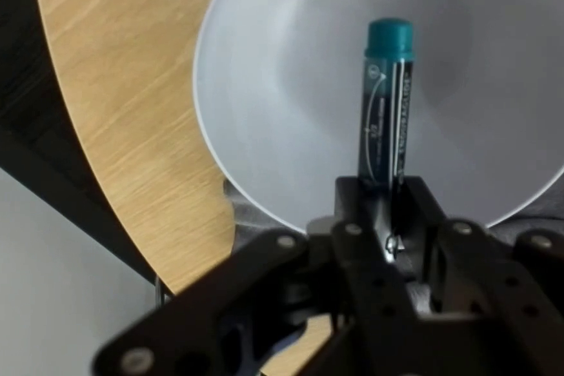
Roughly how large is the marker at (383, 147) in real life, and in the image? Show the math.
True span ≈ 6.6 cm
Opposite edges: (379, 222), (391, 18)
Apparent span = √((391 - 379)² + (222 - 18)²) = 204 px
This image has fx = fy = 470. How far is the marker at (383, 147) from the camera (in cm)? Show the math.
Depth = focal length · true span / apparent span = 470 · 6.6 / 204 = 15.2 cm
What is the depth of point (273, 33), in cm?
24.0
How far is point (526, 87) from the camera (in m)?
0.227
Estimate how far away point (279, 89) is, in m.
0.258
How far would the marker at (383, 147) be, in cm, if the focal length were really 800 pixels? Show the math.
Depth = focal length · true span / apparent span = 800 · 6.6 / 204 = 25.9 cm
